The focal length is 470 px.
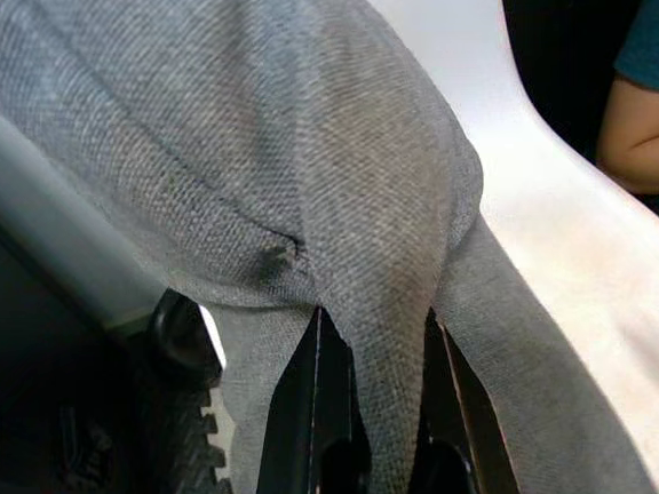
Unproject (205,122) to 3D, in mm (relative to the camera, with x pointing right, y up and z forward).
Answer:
(-18, 18, 70)

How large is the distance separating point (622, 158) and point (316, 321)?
0.609 metres

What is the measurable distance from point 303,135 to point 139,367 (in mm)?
833

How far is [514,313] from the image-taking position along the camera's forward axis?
11.6cm

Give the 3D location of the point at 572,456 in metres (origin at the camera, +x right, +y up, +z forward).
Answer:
(0.056, -0.048, 0.106)

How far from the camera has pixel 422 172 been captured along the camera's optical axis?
0.070m

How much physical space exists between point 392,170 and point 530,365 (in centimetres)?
7.0

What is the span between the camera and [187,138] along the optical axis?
0.070 meters

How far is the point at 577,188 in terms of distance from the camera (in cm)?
46.9

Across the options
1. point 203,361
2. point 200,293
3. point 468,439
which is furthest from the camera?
point 203,361

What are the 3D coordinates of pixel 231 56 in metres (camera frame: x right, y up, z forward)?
(-0.015, 0.028, 0.070)

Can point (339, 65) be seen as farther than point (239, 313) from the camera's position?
No

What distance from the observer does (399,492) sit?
0.064 meters

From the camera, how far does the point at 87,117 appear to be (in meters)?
0.070

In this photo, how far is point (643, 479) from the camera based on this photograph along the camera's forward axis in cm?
11.5

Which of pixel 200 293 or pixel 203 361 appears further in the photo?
pixel 203 361

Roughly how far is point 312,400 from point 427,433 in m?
0.016

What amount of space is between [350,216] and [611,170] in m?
0.626

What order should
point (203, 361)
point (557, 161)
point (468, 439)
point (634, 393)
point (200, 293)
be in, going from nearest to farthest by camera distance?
1. point (468, 439)
2. point (200, 293)
3. point (634, 393)
4. point (557, 161)
5. point (203, 361)

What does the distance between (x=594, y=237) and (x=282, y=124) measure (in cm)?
45.9

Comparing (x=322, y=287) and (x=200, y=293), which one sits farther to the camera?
(x=200, y=293)

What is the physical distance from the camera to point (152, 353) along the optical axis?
2.348 feet

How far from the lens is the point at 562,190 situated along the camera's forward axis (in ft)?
1.544
